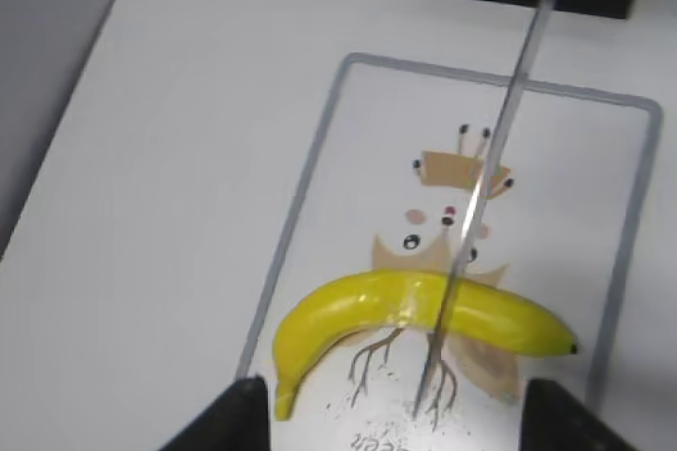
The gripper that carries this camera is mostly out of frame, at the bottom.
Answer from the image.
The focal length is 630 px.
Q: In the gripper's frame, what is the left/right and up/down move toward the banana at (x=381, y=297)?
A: 0.5 cm to the left / 7.9 cm down
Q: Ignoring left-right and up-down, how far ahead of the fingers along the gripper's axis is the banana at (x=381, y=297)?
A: about 23.8 cm
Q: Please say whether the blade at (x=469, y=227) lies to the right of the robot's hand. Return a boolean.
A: true
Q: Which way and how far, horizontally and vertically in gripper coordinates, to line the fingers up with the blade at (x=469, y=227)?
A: 5.1 cm to the right / 4.9 cm down
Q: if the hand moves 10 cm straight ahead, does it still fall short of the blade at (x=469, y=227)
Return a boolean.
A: true
